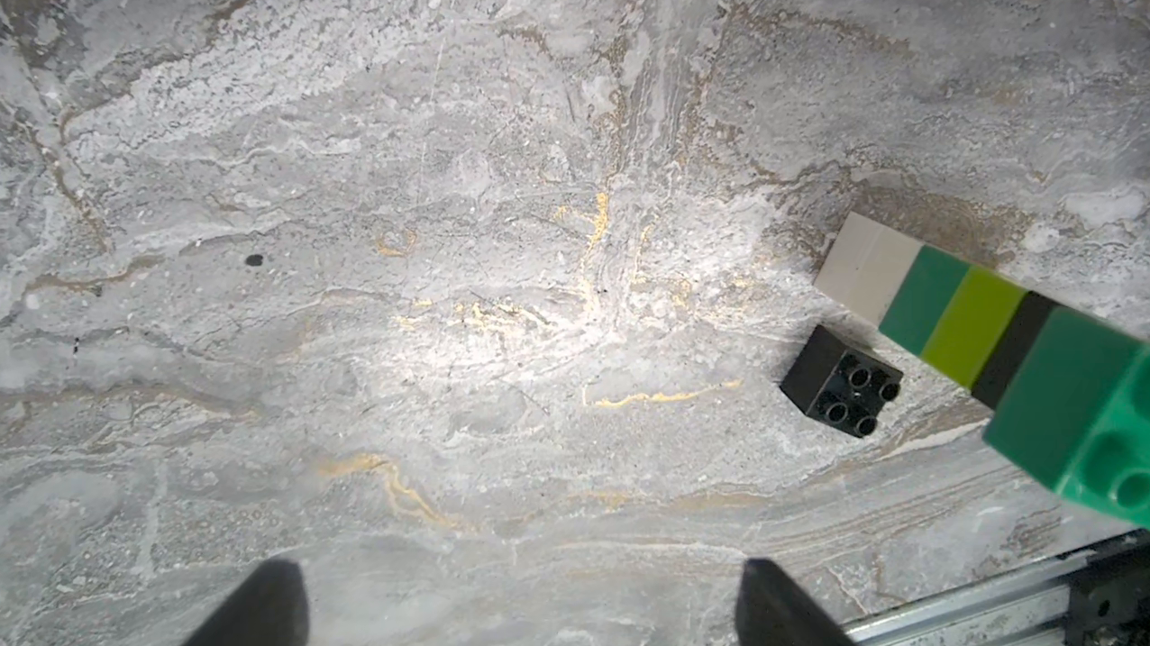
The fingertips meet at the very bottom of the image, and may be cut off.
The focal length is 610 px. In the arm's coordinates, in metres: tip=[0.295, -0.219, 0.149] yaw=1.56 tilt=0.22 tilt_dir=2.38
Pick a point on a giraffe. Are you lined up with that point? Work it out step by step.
Giraffe: at (981, 332)
Spot straight below the gripper: (467, 283)
Error right in the image ≈ 0.134 m
Error up in the image ≈ 0.007 m, after correcting for the viewing angle (in raw pixels, the point is below the landing spot)
Image right, in the arm's axes = (cos(yaw), sin(yaw)) = (cos(1.56), sin(1.56)) = (0.011, 1.000)
Image up, in the arm's axes = (-sin(yaw), cos(yaw)) = (-1.000, 0.011)
Move = error right × image right + error up × image up = 0.134 × (0.011, 1.000) + 0.007 × (-1.000, 0.011) = (-0.006, 0.134) m
New position = tip + move = (0.295, -0.219) + (-0.006, 0.134) = (0.289, -0.085) m
Distance to move = √((-0.006)² + 0.134²) = 0.134 m
Lined up (within 0.02 m)? 0.134 ≥ 0.02, so no
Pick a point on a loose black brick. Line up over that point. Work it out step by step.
Loose black brick: at (844, 393)
Spot straight below the gripper: (467, 283)
Error right in the image ≈ 0.148 m
Error up in the image ≈ -0.046 m
Image right, in the arm's axes = (cos(yaw), sin(yaw)) = (cos(1.56), sin(1.56)) = (0.011, 1.000)
Image up, in the arm's axes = (-sin(yaw), cos(yaw)) = (-1.000, 0.011)
Move = error right × image right + error up × image up = 0.148 × (0.011, 1.000) + (-0.046) × (-1.000, 0.011) = (0.048, 0.147) m
New position = tip + move = (0.295, -0.219) + (0.048, 0.147) = (0.343, -0.072) m
Distance to move = √(0.048² + 0.147²) = 0.155 m
Lined up before the move (within 0.02 m)? 0.155 ≥ 0.02, so no
